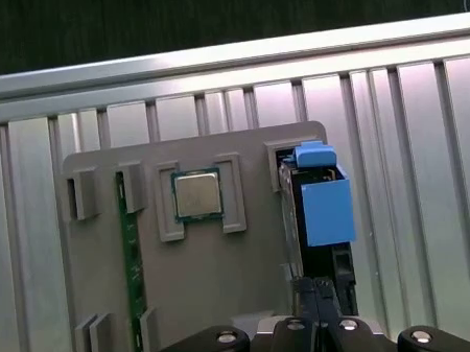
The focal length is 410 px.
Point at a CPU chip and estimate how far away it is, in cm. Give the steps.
Position in the image: (198, 194)
Edges: (195, 172), (199, 218)
Apparent size = √((199 - 195)² + (218 - 172)²) = 46 px
Real size ≈ 3.4 cm
Depth = focal length × real size / apparent size = 410 × 3.4 / 46 = 30.3 cm
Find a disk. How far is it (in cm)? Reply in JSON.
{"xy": [325, 211], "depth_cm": 17.3}
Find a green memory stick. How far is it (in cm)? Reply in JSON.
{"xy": [128, 271], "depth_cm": 29.2}
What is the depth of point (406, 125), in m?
0.338
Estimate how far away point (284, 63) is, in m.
0.340
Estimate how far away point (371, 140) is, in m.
0.336
